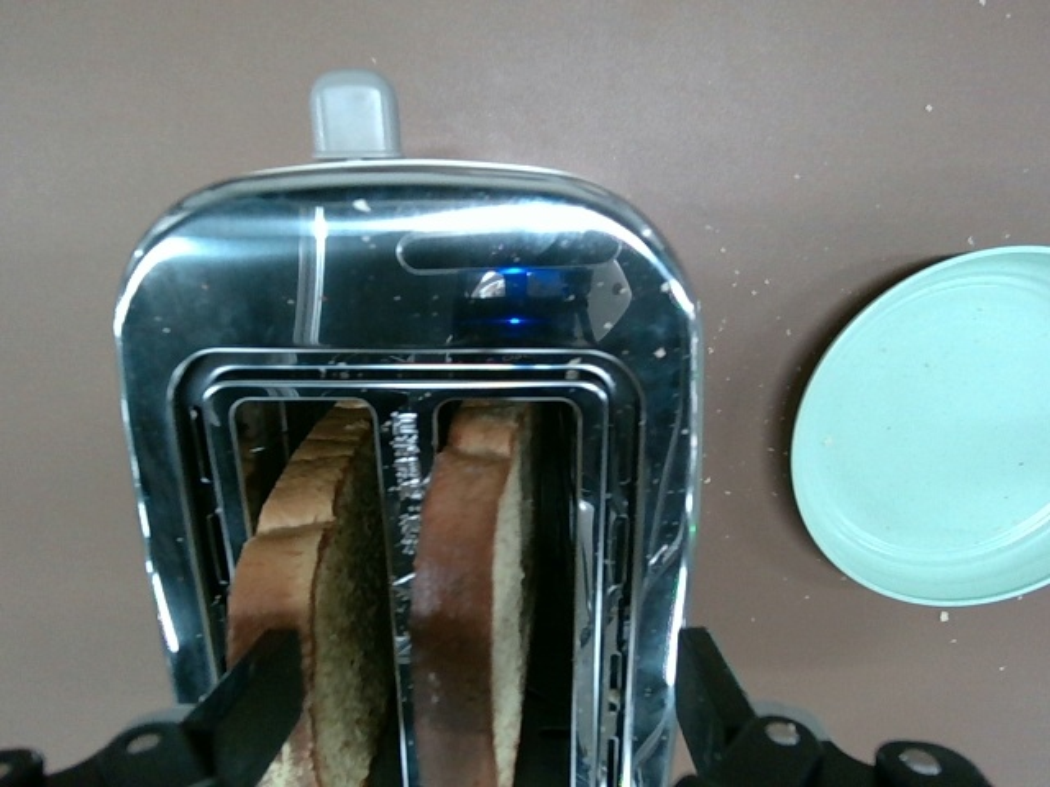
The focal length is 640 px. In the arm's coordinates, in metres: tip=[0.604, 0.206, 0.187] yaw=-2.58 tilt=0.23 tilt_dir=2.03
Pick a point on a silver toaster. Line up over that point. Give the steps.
Silver toaster: pixel (410, 263)
Spot straight below the gripper: (490, 640)
Offset right in the image: about -0.016 m
Offset up in the image: about 0.095 m
Image right, in the arm's axes = (cos(yaw), sin(yaw)) = (cos(-2.58), sin(-2.58)) = (-0.846, -0.533)
Image up, in the arm's axes = (-sin(yaw), cos(yaw)) = (0.533, -0.846)
Move = offset right * image right + offset up * image up = -0.016 * (-0.846, -0.533) + 0.095 * (0.533, -0.846) = (0.064, -0.072) m
Goal = tip + move = (0.604, 0.206) + (0.064, -0.072) = (0.668, 0.134) m
Length of the move = sqrt(0.064^2 + (-0.072)^2) = 0.096 m
Already lined up (within 0.02 m)? 0.096 >= 0.02, so no
